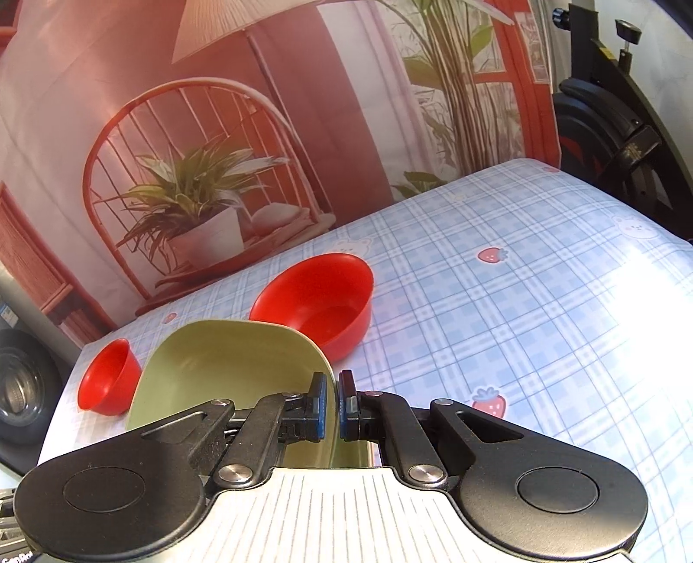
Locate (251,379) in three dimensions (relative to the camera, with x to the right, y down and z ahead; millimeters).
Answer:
(-47, 45, 183)

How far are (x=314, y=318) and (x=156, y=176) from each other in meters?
0.37

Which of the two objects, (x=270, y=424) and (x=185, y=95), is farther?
(x=185, y=95)

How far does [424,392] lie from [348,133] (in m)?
0.41

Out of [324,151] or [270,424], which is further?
[324,151]

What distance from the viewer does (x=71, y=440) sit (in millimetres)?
342

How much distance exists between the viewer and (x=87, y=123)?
355mm

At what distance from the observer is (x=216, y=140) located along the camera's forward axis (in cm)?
43.6

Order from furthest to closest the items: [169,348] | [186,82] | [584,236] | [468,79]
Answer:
[468,79] > [186,82] > [584,236] > [169,348]

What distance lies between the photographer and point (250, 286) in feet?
1.41

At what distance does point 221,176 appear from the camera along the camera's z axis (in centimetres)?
47.5

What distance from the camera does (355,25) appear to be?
0.34 meters

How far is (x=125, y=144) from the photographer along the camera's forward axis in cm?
40.0

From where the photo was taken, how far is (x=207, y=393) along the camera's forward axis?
0.18m

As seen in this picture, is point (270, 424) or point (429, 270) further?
point (429, 270)

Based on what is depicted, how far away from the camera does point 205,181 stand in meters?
0.47

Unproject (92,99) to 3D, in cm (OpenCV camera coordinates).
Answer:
(-38.1, -32.4, 33.2)

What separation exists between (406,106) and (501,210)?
0.25 metres

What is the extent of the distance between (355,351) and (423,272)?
10.6 centimetres

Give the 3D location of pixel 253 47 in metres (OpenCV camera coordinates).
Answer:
(-0.112, -0.365, 0.349)

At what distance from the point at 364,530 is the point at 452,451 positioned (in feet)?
0.12

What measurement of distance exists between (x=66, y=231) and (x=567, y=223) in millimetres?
795

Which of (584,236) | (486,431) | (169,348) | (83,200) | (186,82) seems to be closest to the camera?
(486,431)
